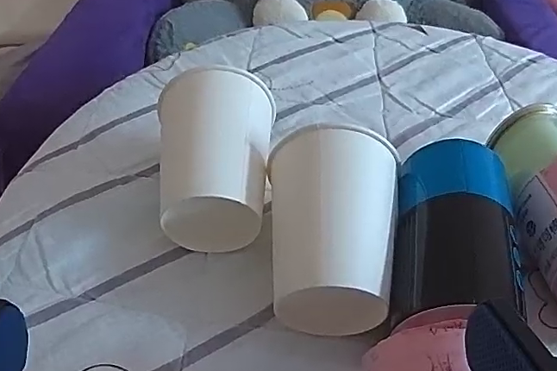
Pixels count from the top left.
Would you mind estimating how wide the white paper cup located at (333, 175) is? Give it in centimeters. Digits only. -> 5.5
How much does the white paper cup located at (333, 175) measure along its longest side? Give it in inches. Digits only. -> 4.0
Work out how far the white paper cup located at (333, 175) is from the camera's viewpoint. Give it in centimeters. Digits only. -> 24.7
